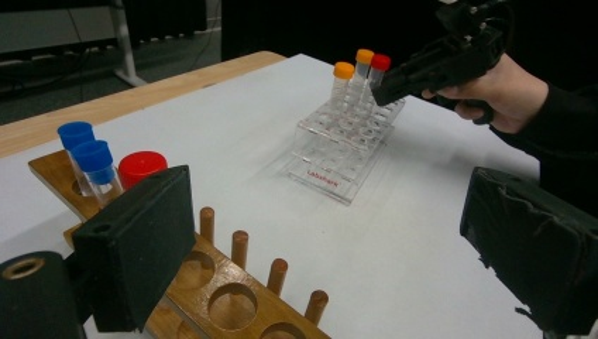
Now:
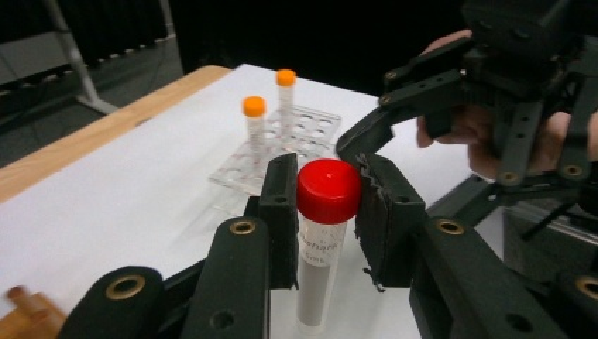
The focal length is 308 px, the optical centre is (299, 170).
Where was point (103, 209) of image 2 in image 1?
[184, 145]
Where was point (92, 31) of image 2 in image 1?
[139, 13]
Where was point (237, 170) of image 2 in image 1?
[320, 122]
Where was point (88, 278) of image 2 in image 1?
hidden
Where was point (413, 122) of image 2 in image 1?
[458, 125]
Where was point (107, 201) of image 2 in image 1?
[187, 139]
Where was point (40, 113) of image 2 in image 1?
[79, 80]
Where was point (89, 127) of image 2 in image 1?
[161, 82]
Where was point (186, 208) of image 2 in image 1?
[258, 156]
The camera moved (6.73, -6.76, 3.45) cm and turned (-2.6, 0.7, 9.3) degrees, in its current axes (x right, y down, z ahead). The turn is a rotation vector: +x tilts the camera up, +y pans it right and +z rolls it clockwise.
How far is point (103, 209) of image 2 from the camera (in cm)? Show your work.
In image 1: (184, 145)
Lens distortion: small
Corrected for the turn = (184, 145) rotated by (2.6, -0.7, -9.3) degrees = (176, 150)
Shift in x = 176 - 103 = 73 px
Pixels from centre = 176 - 299 = -123 px
Depth = (focal length · move right - pixels from centre · move ahead) / shift = (308 · 6.73 - (-123) · 3.45) / 73 = (2072.84 - (-424.35)) / 73 = 2497.19 / 73 = 34.2 cm
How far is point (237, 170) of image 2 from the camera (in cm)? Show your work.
In image 1: (320, 122)
Lens distortion: small
Corrected for the turn = (320, 122) rotated by (2.6, -0.7, -9.3) degrees = (307, 105)
Shift in x = 307 - 237 = 70 px
Pixels from centre = 307 - 299 = 8 px
Depth = (focal length · move right - pixels from centre · move ahead) / shift = (308 · 6.73 - 8 · 3.45) / 70 = (2072.84 - 27.6) / 70 = 2045.24 / 70 = 29.2 cm
